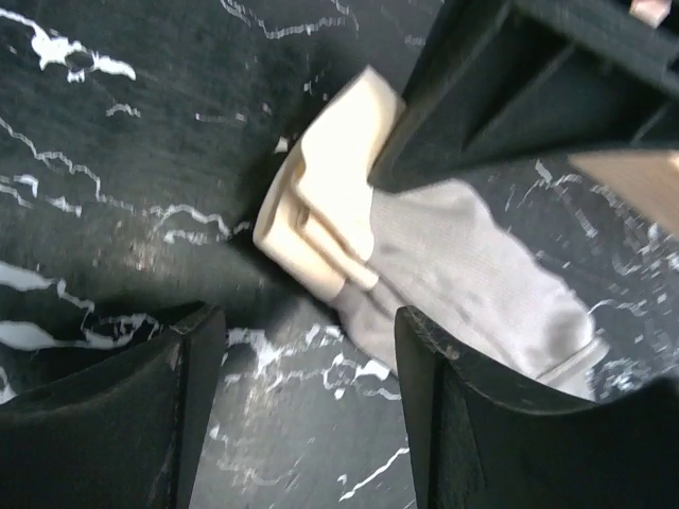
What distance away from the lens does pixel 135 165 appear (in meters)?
0.138

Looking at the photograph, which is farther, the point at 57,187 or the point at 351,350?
the point at 351,350

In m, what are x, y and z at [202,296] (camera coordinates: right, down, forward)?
(-0.045, 0.014, 0.150)

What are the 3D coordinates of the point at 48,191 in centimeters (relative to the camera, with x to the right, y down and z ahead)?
(-8.0, -1.7, 12.4)

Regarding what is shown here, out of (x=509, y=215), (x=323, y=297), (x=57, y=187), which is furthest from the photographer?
(x=509, y=215)

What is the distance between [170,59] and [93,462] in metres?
0.121

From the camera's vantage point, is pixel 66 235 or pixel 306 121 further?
pixel 306 121

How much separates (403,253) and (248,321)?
0.064m

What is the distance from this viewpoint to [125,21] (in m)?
0.135

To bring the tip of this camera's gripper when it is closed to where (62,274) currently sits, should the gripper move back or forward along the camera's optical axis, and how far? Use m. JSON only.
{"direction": "back", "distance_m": 0.022}

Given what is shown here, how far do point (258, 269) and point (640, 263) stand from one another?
30.8 centimetres

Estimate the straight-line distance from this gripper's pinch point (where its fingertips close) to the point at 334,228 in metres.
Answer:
0.029

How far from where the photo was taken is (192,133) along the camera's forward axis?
0.147m

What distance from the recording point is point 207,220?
0.151 meters

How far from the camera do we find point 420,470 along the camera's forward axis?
11.1cm

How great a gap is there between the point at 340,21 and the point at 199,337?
13.3cm

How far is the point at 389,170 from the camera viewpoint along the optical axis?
16.4 centimetres

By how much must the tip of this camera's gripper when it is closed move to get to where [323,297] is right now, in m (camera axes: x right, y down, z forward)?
(0.005, -0.003, 0.020)

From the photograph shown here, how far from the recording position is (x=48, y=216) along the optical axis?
12.4 centimetres

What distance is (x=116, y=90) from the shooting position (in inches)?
5.27

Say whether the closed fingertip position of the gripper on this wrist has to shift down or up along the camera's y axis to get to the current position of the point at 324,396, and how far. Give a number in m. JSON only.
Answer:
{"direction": "down", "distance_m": 0.036}

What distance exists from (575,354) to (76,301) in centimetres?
21.3

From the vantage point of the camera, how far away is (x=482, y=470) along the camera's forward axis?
0.226 ft

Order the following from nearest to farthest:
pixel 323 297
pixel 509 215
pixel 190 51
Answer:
pixel 190 51 → pixel 323 297 → pixel 509 215

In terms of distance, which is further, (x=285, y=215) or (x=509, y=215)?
(x=509, y=215)

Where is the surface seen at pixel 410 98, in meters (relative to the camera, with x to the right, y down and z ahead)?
(0.025, -0.056, 0.165)

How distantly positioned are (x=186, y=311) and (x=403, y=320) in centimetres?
6.9
